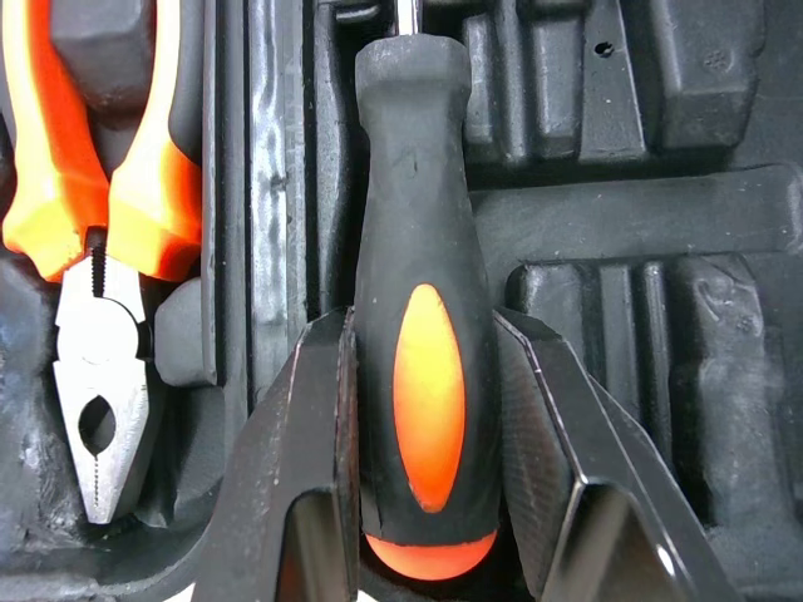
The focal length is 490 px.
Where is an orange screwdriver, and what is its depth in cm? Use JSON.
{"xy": [430, 469], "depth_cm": 7.3}
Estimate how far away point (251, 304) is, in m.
0.097
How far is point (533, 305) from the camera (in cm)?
10.6
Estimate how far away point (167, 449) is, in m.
0.117
